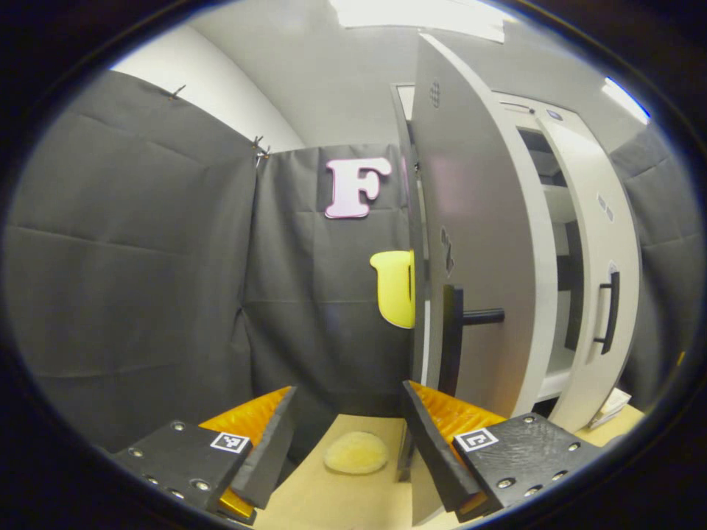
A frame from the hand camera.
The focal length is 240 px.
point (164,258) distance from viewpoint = 59 centimetres
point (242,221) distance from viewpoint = 96 centimetres
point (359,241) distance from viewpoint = 92 centimetres
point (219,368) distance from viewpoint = 71 centimetres
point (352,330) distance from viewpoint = 85 centimetres
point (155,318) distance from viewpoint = 52 centimetres
